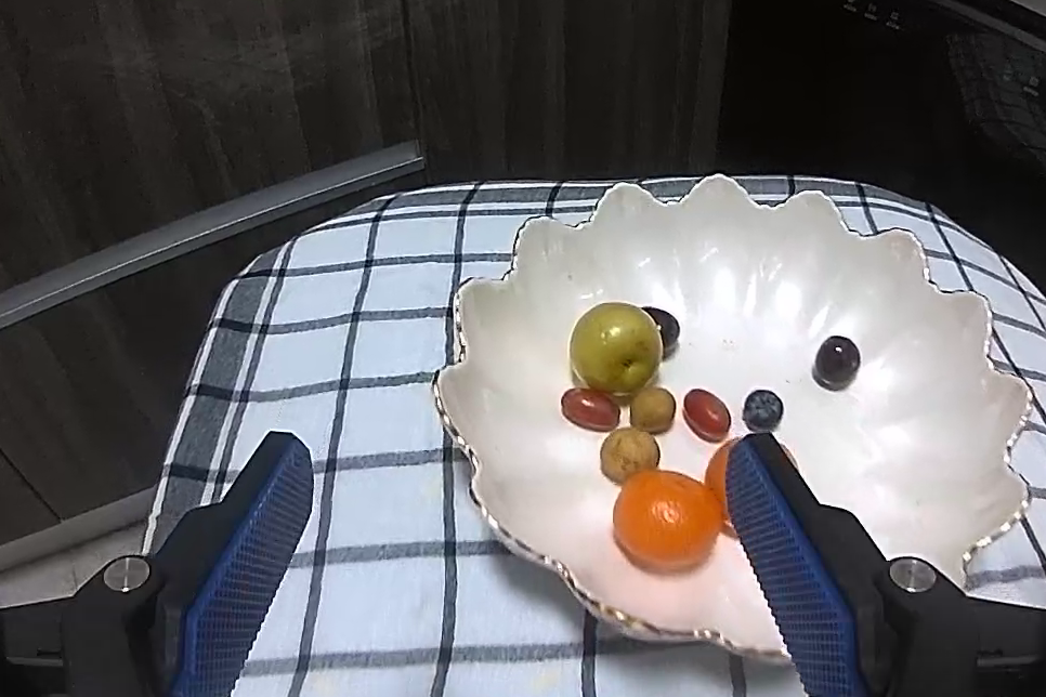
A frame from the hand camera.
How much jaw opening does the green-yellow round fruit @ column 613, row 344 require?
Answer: The real-world width of the green-yellow round fruit @ column 613, row 344 is close to 47 mm.
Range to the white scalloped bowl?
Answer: The white scalloped bowl lies at roughly 298 mm from the camera.
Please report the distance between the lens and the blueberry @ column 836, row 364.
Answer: From the lens, the blueberry @ column 836, row 364 is about 335 mm away.
